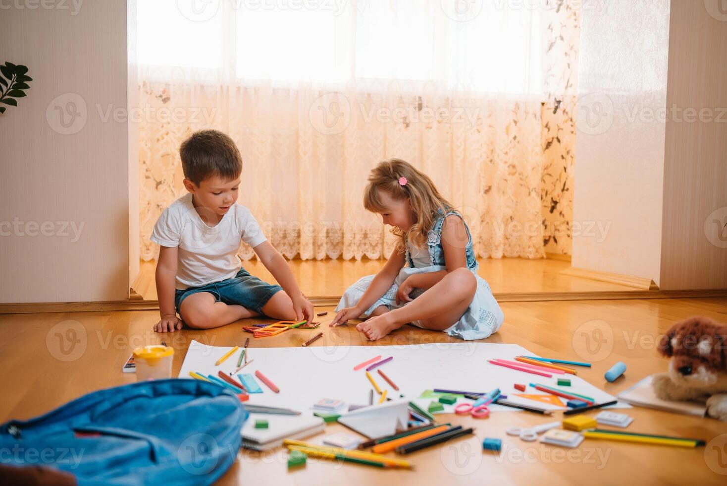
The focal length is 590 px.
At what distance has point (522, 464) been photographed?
30.1 inches

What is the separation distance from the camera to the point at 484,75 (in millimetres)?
3131

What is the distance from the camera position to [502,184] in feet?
10.7

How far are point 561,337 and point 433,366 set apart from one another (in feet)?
1.56

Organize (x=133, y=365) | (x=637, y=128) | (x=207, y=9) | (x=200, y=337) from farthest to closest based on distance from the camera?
1. (x=207, y=9)
2. (x=637, y=128)
3. (x=200, y=337)
4. (x=133, y=365)

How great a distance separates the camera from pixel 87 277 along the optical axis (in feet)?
6.06

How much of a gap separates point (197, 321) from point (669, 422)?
113cm

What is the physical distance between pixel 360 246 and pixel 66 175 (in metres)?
1.57

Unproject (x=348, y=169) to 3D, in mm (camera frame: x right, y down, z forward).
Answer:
(-77, -373, 2982)

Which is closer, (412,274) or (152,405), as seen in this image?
(152,405)

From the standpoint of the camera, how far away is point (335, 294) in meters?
2.03

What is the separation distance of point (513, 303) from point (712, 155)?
1.00 m

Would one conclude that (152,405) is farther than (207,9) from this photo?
No

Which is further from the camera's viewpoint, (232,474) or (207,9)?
(207,9)

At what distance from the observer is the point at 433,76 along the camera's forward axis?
302cm

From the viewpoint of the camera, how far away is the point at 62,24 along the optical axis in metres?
1.78

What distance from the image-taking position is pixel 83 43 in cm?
179

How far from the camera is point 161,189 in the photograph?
9.15ft

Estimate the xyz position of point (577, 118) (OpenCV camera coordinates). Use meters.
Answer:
(0.96, -0.56, 2.65)

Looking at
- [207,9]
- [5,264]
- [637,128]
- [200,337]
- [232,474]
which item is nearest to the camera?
[232,474]

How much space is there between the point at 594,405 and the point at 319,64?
2331mm

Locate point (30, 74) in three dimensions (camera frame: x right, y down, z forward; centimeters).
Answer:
(-100, -51, 177)

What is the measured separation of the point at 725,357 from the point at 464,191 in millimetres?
2327
